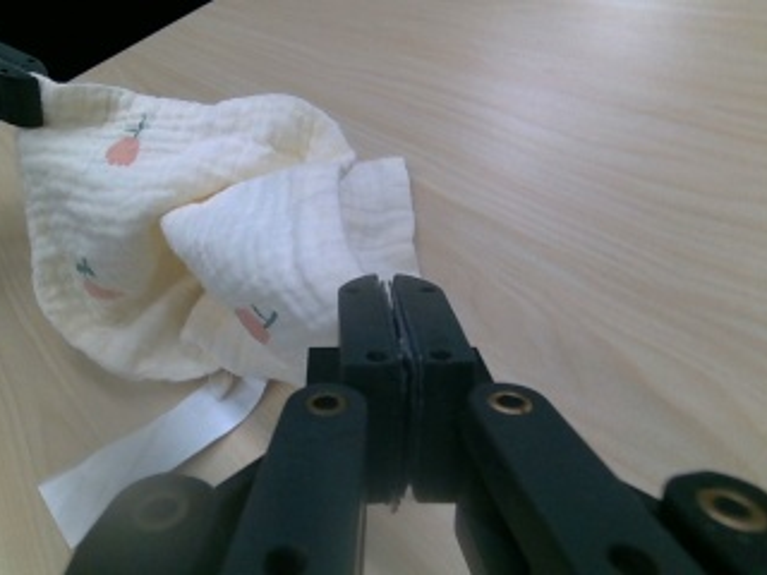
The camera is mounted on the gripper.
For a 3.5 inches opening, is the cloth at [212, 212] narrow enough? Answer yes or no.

No

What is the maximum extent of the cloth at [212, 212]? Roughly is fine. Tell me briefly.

It comes to about 7 inches.

